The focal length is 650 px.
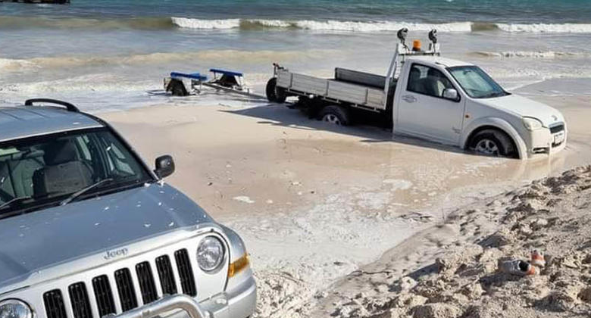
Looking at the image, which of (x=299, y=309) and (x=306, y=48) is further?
(x=306, y=48)

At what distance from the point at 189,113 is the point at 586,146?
26.1 feet

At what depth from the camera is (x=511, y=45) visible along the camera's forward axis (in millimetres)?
31023

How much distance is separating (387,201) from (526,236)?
2.43m

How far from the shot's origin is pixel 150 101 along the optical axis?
1560cm

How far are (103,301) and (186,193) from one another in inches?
196

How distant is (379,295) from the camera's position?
539 centimetres

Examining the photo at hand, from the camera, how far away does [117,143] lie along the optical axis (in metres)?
5.24

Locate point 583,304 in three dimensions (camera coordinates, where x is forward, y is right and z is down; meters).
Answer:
(4.12, 1.87, 0.95)

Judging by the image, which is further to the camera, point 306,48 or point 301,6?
point 301,6

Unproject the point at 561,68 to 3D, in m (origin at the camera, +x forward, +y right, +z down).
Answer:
(22.68, 9.65, -3.28)

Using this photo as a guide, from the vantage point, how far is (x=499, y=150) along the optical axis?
10.4 metres

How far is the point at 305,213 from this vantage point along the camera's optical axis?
25.8 ft

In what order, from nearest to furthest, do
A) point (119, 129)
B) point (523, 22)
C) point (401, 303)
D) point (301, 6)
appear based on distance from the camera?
point (401, 303) → point (119, 129) → point (523, 22) → point (301, 6)

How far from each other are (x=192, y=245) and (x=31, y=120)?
2.09m

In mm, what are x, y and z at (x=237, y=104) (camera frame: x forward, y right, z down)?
(15076, -1326, -1257)

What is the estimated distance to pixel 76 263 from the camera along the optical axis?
144 inches

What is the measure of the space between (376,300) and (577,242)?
1.83 metres

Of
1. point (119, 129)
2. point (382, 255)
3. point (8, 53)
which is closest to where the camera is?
point (382, 255)

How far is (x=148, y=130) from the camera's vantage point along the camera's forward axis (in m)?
12.3

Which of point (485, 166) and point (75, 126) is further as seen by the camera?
point (485, 166)

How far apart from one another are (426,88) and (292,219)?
4.74m

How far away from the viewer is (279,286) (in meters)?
5.72
